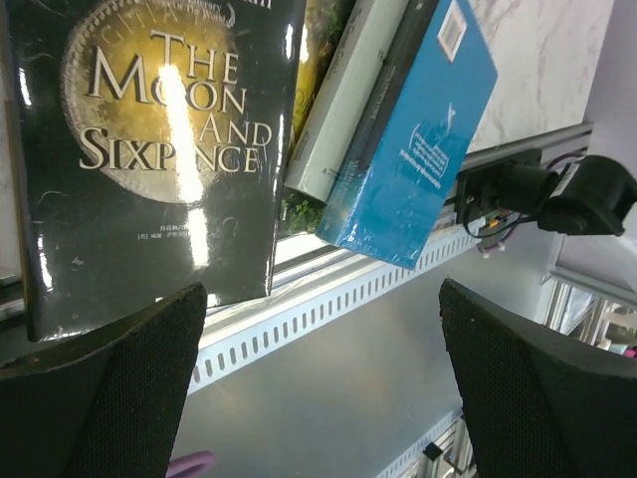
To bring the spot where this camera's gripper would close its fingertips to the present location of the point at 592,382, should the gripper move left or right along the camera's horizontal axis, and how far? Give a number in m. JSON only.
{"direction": "right", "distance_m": 0.046}

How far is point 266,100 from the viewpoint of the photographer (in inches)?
9.65

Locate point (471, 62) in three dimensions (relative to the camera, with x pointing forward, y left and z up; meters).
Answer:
(0.335, -0.127, 0.154)

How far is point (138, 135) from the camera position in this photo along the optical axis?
0.678ft

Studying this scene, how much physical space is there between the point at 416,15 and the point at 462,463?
812 millimetres

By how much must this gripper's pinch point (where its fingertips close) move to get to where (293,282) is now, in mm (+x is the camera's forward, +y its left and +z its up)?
(202, 26, -19)

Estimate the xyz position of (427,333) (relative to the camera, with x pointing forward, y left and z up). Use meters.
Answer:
(0.546, -0.145, -0.130)

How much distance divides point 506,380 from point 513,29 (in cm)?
47.5

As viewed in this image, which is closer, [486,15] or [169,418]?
[169,418]

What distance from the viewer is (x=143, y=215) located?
222 mm

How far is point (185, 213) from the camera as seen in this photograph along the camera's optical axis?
0.778ft

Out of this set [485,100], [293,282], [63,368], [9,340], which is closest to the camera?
[63,368]

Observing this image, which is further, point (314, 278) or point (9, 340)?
point (314, 278)

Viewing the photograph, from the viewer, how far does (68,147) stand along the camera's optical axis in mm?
189

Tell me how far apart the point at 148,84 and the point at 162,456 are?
175 mm

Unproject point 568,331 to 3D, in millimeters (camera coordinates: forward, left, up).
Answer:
(1043, -661, -245)

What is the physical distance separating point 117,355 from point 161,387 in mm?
28

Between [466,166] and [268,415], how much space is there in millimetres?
359

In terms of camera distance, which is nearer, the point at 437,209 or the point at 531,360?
the point at 531,360

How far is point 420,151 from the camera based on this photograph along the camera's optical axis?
1.065 feet

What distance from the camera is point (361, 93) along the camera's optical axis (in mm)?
285

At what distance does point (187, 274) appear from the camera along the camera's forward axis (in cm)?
25.1

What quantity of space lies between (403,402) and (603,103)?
0.606 meters

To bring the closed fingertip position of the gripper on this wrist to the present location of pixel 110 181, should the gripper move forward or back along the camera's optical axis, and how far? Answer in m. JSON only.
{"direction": "forward", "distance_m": 0.057}

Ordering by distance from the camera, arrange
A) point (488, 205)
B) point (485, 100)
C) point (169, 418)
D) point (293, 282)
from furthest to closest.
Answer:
point (488, 205), point (485, 100), point (293, 282), point (169, 418)

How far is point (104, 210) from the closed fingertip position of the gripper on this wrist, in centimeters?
13.6

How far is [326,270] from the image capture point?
0.375m
